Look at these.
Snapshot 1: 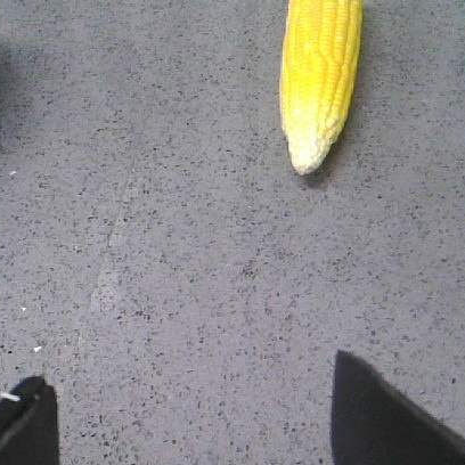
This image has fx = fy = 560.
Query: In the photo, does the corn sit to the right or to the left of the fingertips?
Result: right
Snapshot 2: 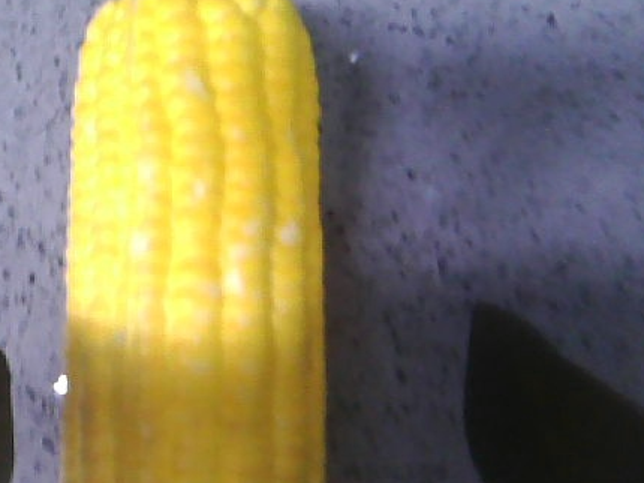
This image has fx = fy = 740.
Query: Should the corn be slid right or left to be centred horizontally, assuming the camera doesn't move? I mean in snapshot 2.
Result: right
